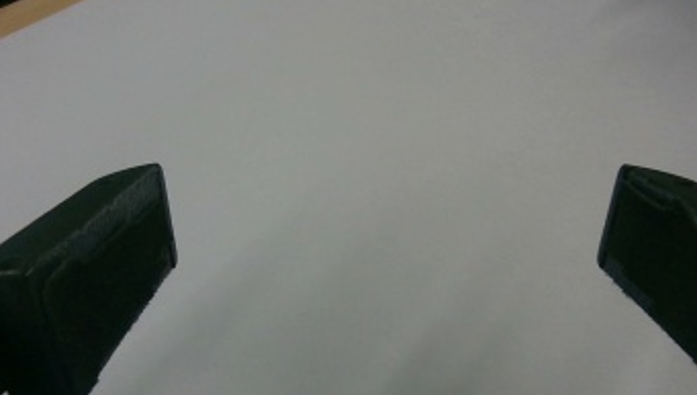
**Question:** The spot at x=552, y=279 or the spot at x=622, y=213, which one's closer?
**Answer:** spot at x=622, y=213

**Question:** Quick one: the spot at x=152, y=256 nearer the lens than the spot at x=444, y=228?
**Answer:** Yes.

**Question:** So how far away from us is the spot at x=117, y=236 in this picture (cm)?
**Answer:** 7.3

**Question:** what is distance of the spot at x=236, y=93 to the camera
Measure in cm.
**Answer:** 26.0

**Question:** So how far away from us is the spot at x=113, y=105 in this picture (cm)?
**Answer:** 26.2

